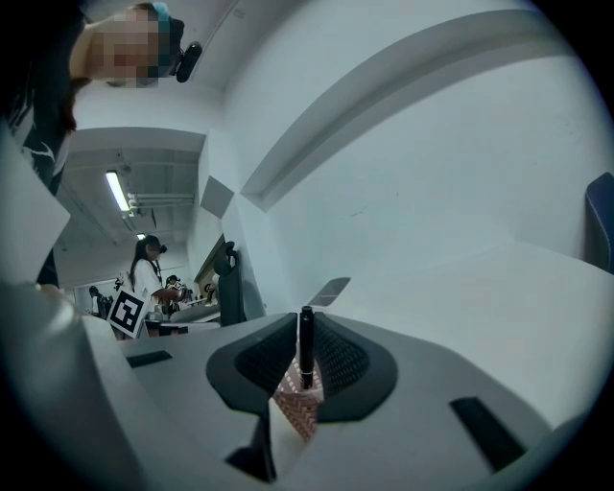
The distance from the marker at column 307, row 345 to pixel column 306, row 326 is 0.018 m.
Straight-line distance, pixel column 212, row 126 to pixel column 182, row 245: 6.043 m.
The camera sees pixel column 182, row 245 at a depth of 4.979 m.
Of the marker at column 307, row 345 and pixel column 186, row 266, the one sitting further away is pixel column 186, row 266.
